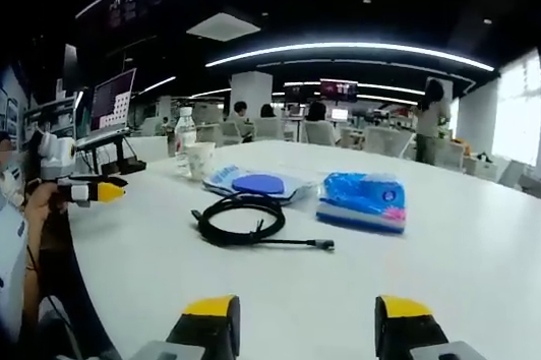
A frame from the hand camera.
Tell me the distance from the viewpoint to the blue tissue pack near [359, 199]. Answer in centimeters. No need to be exact. Answer: ~31 centimeters
What is the longest measurement of the blue tissue pack near [359, 199]? Answer in centimeters. No need to be exact. Answer: ~13 centimeters
